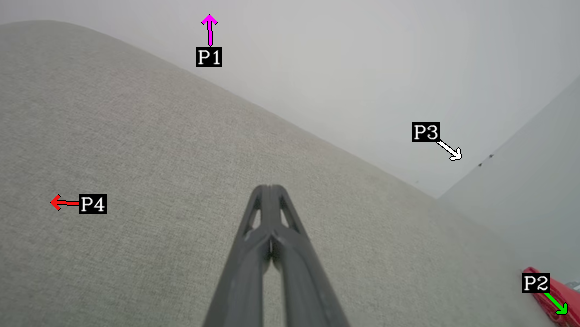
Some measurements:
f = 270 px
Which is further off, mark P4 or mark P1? mark P1
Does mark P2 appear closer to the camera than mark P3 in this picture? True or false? true
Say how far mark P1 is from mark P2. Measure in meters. roughly 0.836m
